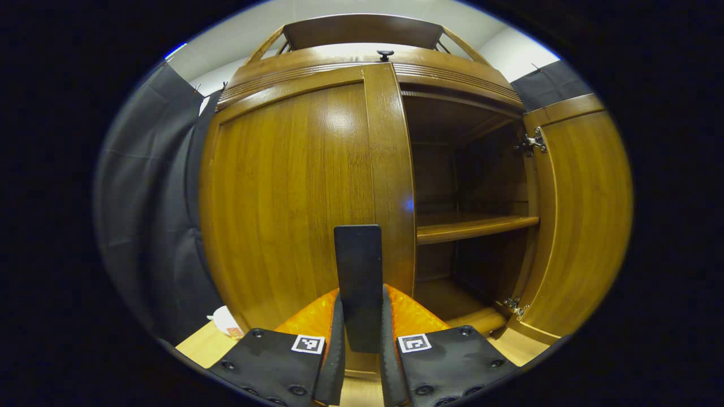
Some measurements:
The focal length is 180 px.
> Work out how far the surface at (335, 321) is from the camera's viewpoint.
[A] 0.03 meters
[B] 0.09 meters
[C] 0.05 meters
B
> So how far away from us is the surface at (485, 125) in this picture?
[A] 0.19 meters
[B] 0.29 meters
B
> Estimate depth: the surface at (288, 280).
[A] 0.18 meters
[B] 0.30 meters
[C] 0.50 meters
A
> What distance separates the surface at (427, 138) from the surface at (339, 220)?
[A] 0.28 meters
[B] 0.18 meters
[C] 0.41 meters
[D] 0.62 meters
C
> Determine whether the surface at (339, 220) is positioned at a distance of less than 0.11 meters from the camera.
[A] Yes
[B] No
B
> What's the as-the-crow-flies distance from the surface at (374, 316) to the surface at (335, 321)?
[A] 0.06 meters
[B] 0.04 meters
B
